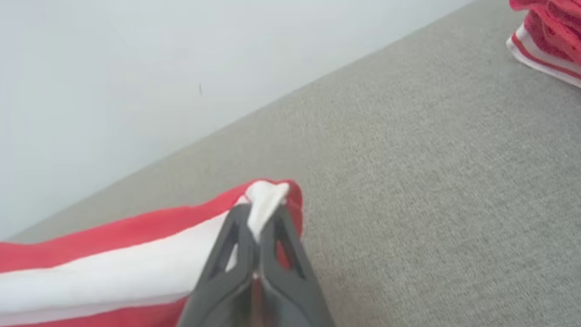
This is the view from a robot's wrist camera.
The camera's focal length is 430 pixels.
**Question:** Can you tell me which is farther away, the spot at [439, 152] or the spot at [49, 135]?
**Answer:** The spot at [49, 135]

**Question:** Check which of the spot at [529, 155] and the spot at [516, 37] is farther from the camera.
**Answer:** The spot at [516, 37]

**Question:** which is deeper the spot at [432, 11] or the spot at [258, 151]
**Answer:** The spot at [432, 11]

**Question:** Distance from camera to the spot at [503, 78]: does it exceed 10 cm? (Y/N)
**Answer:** Y

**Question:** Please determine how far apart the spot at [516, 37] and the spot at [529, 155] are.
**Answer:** 9.3 cm

